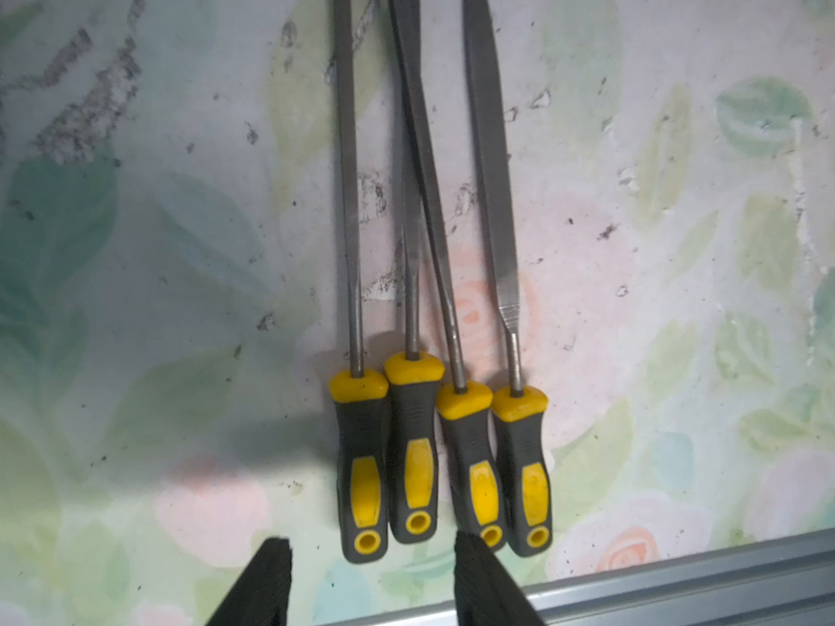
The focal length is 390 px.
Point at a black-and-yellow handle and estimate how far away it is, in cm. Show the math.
Position in the image: (519, 412)
Edge pixels: (498, 472), (546, 470)
Size in pixels = sqrt((546 - 498)^2 + (472 - 470)^2) = 48 px
Physical size: about 1.5 cm
Distance = focal length * physical size / size in pixels = 390 * 1.5 / 48 = 12.2 cm
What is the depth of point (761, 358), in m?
0.144
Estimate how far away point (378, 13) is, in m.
0.090
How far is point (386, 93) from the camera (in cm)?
9.5
